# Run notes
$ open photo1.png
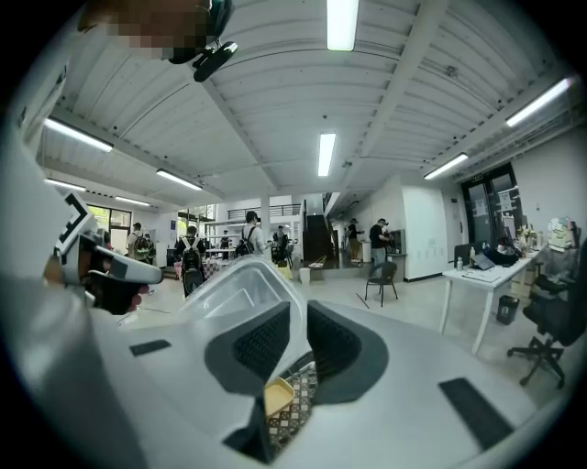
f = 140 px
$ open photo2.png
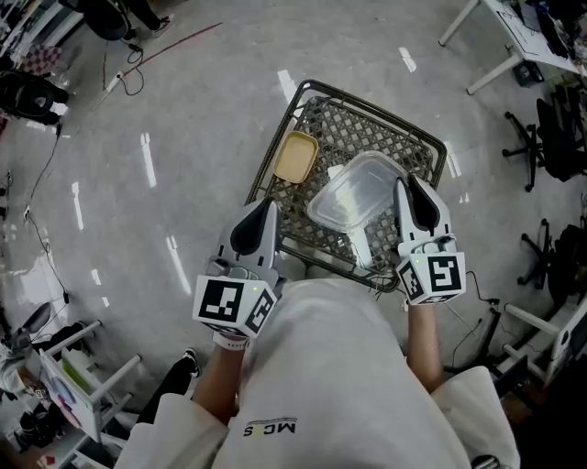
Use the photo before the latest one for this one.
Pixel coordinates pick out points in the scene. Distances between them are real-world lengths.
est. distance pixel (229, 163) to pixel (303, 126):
1.75 m
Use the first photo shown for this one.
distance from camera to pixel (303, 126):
1.83 m
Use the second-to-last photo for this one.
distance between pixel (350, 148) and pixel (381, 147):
0.65 m
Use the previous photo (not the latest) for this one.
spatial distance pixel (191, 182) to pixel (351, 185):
4.30 m
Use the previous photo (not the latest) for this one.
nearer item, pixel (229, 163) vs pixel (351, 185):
pixel (229, 163)
